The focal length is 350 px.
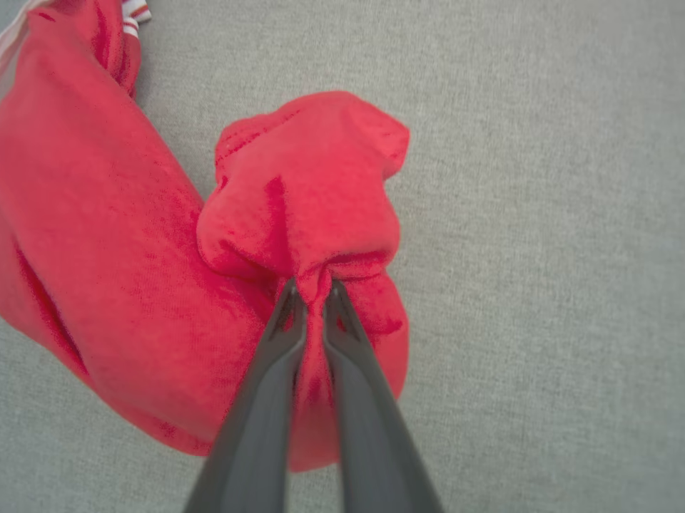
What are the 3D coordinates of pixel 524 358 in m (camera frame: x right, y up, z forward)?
(0.083, -0.047, 0.172)

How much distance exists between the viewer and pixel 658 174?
0.654 ft

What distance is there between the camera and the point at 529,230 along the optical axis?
187mm

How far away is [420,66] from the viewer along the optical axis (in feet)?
0.700

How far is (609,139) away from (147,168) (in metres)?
0.235

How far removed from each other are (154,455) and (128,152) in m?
0.145

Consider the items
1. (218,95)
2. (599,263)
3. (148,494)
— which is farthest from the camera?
(218,95)

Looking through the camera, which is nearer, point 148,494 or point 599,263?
point 148,494

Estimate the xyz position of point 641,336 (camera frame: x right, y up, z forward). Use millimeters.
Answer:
(138, -37, 175)

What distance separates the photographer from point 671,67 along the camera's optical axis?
22.2cm

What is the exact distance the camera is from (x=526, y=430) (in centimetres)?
16.5

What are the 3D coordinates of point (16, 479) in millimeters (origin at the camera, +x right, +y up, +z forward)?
(-173, -120, 160)

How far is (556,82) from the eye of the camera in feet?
0.698

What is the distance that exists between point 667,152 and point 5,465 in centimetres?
39.8

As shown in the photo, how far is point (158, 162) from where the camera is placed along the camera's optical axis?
13.6 centimetres

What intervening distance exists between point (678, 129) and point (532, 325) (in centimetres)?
14.8

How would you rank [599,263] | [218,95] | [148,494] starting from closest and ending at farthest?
[148,494] < [599,263] < [218,95]

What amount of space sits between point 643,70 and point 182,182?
0.883 feet

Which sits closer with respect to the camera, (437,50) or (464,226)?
(464,226)

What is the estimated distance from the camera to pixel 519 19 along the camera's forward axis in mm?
228

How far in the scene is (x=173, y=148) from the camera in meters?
0.195

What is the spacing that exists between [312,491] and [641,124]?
0.853 feet

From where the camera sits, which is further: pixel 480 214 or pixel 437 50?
pixel 437 50
